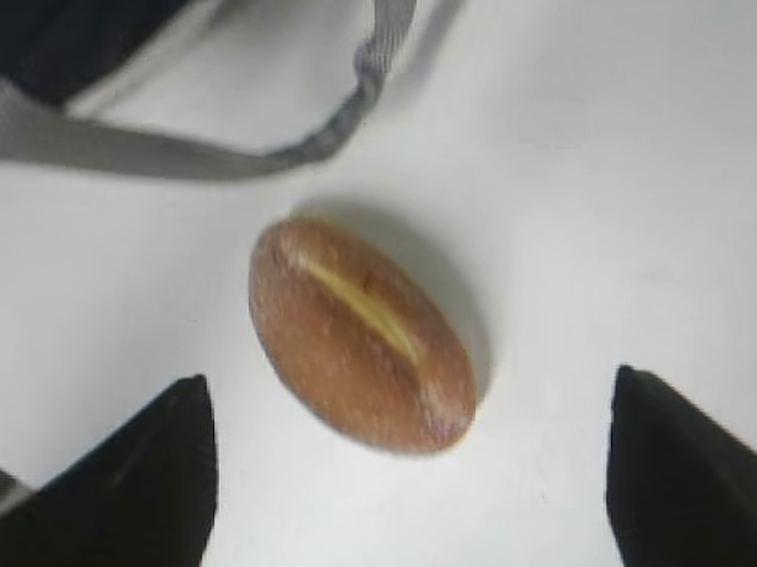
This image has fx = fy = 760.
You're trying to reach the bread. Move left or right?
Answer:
left
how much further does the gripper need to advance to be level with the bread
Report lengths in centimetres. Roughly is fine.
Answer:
14
